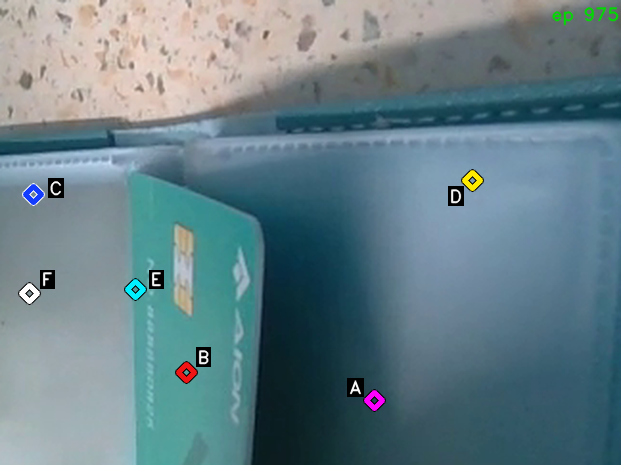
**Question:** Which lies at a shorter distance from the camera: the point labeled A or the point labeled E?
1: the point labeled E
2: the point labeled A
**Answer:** 2

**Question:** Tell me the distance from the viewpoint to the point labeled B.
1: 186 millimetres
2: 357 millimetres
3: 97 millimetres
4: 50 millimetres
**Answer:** 3

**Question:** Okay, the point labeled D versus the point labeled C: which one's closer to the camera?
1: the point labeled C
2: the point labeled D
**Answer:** 2

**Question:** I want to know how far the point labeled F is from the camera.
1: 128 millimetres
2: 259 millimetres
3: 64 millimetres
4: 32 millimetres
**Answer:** 1

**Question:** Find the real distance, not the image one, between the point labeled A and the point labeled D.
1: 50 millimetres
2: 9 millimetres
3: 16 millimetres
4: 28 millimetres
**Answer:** 4

